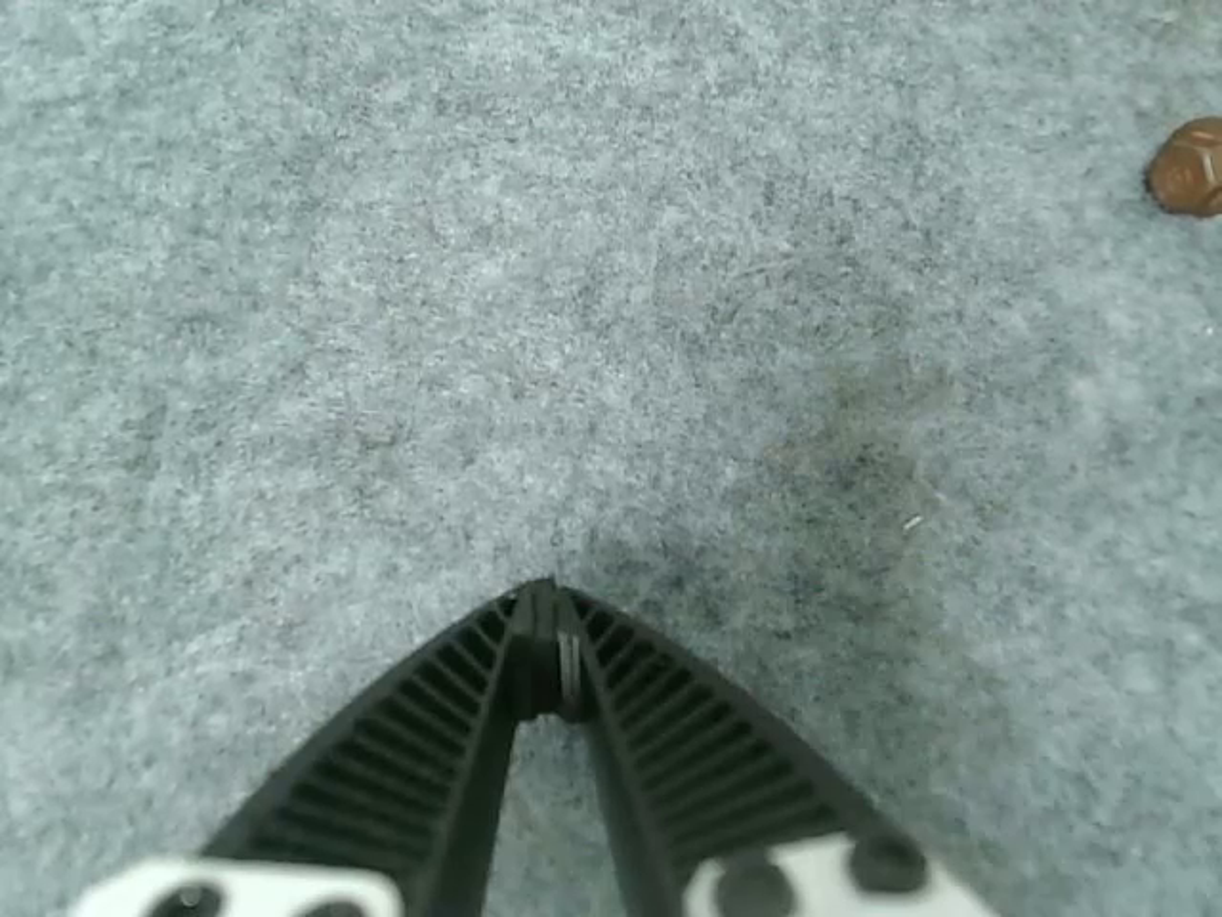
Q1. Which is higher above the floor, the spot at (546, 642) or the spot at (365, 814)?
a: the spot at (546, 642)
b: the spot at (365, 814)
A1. b

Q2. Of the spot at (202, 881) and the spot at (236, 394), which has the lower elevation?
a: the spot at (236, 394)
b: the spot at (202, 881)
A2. a

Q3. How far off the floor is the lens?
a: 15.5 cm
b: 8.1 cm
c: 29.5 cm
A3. a

